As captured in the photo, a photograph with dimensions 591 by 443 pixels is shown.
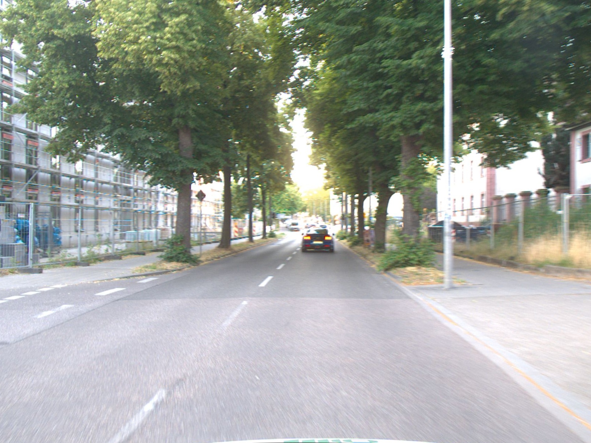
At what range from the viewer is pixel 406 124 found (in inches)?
696

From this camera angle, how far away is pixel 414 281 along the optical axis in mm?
14857

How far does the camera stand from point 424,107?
17174mm

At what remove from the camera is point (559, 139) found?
125 feet

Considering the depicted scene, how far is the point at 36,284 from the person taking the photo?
1540cm

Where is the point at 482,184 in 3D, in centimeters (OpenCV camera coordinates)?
(1743, -327, 5536)

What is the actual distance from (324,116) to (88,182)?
2124cm

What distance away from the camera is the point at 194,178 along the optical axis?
23384 mm

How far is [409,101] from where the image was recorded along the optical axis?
18042mm

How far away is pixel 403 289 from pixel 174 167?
12120mm

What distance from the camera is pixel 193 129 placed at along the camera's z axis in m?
25.7

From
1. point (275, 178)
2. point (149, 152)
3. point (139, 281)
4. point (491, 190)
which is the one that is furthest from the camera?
point (275, 178)

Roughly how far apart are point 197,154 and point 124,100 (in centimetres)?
417

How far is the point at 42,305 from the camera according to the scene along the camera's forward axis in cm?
1170

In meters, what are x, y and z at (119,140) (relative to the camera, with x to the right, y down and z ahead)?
(-6.72, -2.94, 22.86)

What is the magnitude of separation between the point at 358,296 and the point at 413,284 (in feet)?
9.47

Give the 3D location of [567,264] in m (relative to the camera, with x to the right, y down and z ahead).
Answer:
(7.27, 1.09, 15.91)

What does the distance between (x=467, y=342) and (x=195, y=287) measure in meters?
8.45

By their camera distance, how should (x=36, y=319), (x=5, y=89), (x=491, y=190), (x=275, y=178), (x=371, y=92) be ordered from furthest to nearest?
1. (x=275, y=178)
2. (x=491, y=190)
3. (x=5, y=89)
4. (x=371, y=92)
5. (x=36, y=319)

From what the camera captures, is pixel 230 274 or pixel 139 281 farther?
pixel 230 274

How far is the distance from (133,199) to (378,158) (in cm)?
3319

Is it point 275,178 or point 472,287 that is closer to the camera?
point 472,287

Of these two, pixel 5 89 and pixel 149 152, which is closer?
pixel 149 152
